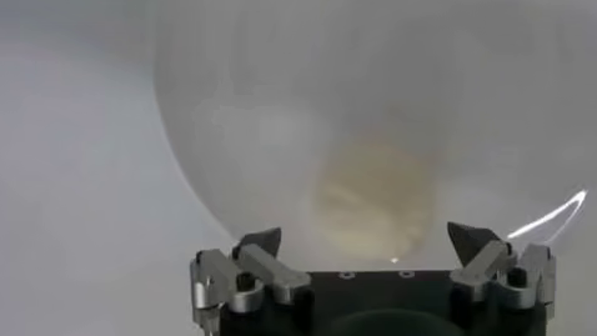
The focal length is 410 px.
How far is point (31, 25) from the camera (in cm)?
24.8
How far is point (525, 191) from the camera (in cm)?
29.8
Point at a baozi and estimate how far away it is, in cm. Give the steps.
Position in the image: (372, 199)
Endpoints: (350, 255), (399, 147)
Apparent size = √((399 − 350)² + (255 − 147)²) = 119 px
Real size ≈ 8.3 cm
Depth = focal length × real size ÷ apparent size = 410 × 8.3 ÷ 119 = 28.6 cm
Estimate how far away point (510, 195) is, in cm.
29.7
